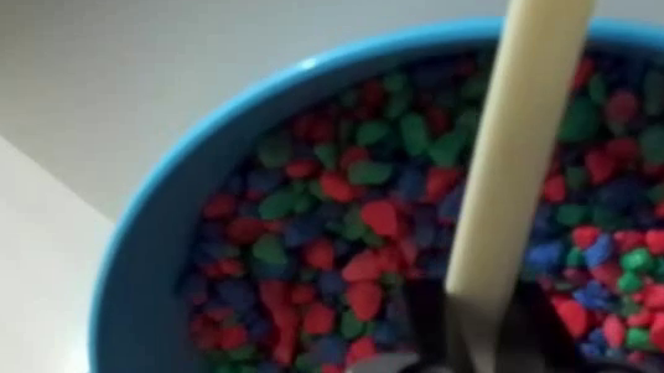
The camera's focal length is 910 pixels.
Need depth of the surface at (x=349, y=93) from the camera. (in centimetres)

17.4 cm

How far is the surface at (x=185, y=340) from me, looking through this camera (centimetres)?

21.0 cm

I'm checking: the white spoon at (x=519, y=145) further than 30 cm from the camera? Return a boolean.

False

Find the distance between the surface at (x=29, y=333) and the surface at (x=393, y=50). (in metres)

0.188 m

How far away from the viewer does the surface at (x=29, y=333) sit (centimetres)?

28.0 cm

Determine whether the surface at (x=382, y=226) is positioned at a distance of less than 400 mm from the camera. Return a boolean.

True

